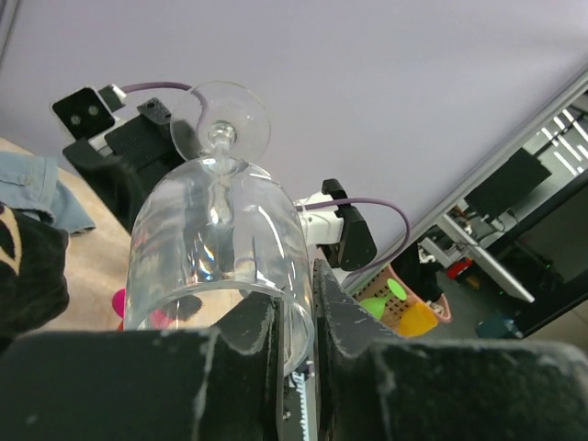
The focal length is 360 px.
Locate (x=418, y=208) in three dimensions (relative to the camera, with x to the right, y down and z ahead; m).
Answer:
(0.329, -0.036, 0.985)

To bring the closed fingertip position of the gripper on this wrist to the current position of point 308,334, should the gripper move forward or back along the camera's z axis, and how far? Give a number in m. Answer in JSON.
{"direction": "back", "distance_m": 0.024}

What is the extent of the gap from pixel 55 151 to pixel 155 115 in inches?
26.76

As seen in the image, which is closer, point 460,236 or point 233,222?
point 233,222

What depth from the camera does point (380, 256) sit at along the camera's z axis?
3.522 feet

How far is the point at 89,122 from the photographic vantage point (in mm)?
336

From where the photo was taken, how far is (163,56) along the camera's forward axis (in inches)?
28.76

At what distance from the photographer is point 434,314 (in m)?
1.091

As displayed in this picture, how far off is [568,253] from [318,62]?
470.7cm

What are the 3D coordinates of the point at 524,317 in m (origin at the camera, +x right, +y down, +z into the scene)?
(2.643, 1.128, 4.163)

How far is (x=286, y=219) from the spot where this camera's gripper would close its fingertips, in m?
0.023

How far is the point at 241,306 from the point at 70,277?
0.662m

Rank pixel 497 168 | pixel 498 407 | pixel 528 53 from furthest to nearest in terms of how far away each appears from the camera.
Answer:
pixel 497 168 → pixel 528 53 → pixel 498 407

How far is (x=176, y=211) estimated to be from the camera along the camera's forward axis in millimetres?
127

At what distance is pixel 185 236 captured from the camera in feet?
0.385

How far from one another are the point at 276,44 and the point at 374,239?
1.890 ft

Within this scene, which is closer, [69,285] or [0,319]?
[0,319]

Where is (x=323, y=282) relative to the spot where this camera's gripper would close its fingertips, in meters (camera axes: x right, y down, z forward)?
(0.007, 0.000, -0.035)

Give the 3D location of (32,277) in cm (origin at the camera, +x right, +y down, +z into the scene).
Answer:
(-34.8, 7.4, 46.4)

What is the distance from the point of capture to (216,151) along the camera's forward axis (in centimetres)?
25.2

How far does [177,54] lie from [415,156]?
1.948ft

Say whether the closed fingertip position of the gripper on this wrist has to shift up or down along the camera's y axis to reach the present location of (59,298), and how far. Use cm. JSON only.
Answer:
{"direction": "down", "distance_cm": 9.3}

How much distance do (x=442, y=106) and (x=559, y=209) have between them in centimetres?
443.0

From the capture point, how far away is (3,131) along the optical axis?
79.6cm

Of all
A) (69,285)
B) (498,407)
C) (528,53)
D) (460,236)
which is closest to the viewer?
(498,407)

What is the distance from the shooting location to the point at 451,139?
0.875m
